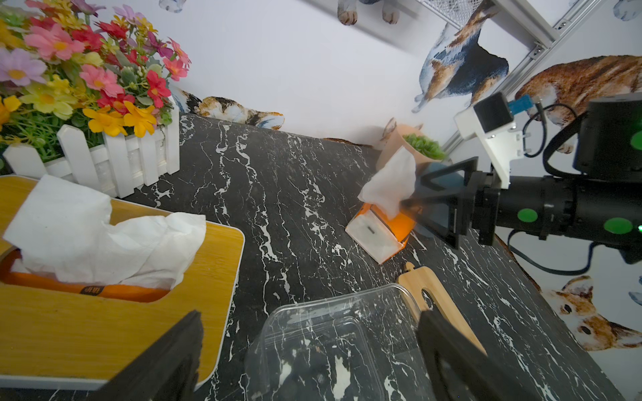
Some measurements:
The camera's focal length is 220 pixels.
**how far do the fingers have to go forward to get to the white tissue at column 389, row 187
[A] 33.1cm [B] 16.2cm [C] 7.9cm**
[A]

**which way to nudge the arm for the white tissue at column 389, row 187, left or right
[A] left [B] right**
[B]

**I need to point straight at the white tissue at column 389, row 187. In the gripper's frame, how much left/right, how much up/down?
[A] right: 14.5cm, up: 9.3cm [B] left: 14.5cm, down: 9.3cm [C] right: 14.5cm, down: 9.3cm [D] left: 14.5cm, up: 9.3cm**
[C]

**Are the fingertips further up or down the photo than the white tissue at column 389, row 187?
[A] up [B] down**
[B]

